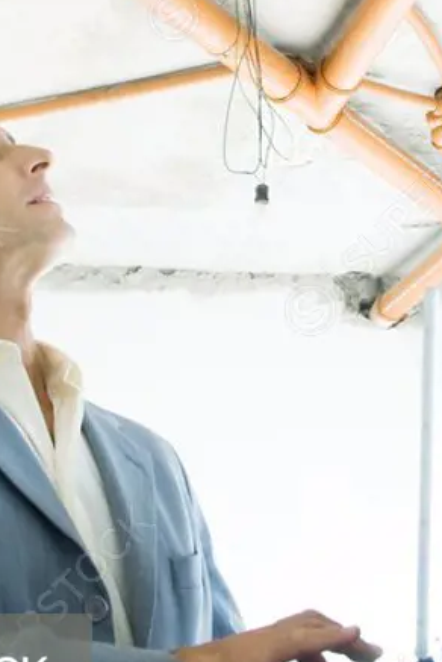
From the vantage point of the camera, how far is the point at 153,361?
3.72m

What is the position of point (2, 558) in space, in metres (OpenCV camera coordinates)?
(-0.16, 0.16, 0.91)

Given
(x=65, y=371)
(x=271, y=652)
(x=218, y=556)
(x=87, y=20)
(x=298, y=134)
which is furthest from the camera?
(x=218, y=556)

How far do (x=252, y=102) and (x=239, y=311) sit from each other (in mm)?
1137

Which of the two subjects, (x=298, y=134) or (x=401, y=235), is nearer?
(x=298, y=134)

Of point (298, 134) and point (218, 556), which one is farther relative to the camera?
point (218, 556)

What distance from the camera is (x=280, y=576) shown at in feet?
11.8

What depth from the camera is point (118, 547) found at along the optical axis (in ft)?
3.29

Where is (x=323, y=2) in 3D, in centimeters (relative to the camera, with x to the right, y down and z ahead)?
(21, -66, 249)

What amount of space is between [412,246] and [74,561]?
293cm

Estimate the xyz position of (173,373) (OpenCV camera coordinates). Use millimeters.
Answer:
(-141, 122, 3721)

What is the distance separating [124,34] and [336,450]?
162 centimetres

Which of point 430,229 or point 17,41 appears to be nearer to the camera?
point 17,41

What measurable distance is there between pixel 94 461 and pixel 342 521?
8.79 ft

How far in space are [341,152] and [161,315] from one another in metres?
1.01

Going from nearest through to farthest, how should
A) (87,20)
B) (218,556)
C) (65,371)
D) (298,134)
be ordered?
1. (65,371)
2. (87,20)
3. (298,134)
4. (218,556)

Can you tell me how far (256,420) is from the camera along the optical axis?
3.72 m

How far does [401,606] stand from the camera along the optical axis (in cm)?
363

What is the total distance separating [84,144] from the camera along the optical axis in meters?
3.06

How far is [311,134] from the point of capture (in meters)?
3.00

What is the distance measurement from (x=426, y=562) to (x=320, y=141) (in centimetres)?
223

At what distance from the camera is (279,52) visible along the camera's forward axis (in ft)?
8.59

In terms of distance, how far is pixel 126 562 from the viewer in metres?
0.99
